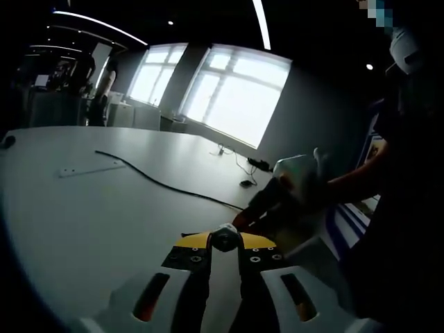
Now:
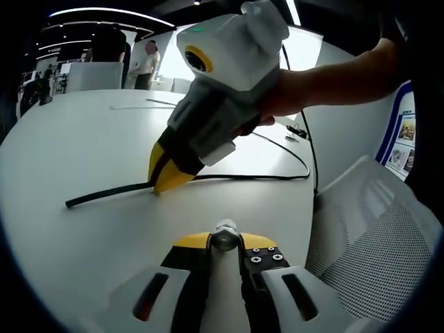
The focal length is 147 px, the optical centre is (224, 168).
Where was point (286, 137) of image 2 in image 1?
[241, 183]
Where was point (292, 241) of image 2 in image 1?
out of view
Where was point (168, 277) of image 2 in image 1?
on the gripper
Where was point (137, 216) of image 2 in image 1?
out of view
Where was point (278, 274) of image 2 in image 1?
on the gripper
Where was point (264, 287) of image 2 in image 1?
on the gripper
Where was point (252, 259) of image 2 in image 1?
on the gripper
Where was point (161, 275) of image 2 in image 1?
on the gripper
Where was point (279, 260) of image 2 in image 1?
on the gripper
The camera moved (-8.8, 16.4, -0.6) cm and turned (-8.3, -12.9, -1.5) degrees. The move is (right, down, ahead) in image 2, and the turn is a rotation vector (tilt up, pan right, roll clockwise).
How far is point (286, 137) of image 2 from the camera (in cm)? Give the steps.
Same point in image 1: (241, 183)
Lens distortion: too large to triangulate
Depth by eye ≈ 86.4 cm
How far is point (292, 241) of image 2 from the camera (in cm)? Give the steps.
Same point in image 1: out of view, so can't triangulate
Depth by eye ≈ 15.2 cm
